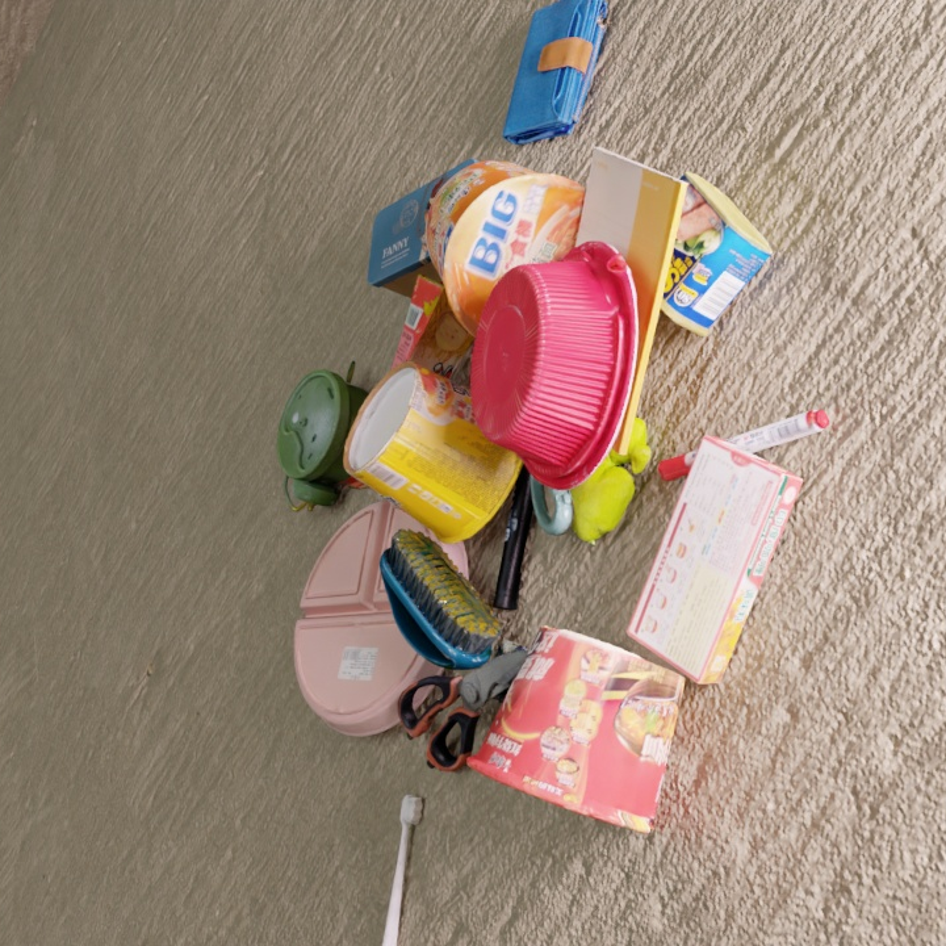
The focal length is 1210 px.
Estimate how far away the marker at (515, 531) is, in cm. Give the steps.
Opposite edges: (528, 472), (503, 611)
True size across the view ≈ 11.9 cm
Size in the image = √((528 − 503)² + (611 − 472)²) = 141 px
Distance = focal length × true size / size in the image = 1210 × 11.9 / 141 = 102.1 cm
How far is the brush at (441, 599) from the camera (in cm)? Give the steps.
Opposite edges: (391, 539), (488, 660)
True size across the view ≈ 13.1 cm
Size in the image = √((488 − 391)² + (660 − 539)²) = 155 px
Distance = focal length × true size / size in the image = 1210 × 13.1 / 155 = 102.3 cm
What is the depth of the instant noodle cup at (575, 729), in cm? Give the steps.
Opposite edges: (501, 701), (667, 766)
True size across the view ≈ 12.3 cm
Size in the image = √((667 − 501)² + (766 − 701)²) = 178 px
Distance = focal length × true size / size in the image = 1210 × 12.3 / 178 = 83.6 cm
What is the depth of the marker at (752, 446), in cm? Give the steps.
Opposite edges: (658, 473), (829, 417)
True size across the view ≈ 12.8 cm
Size in the image = √((829 − 658)² + (473 − 417)²) = 180 px
Distance = focal length × true size / size in the image = 1210 × 12.8 / 180 = 86.0 cm
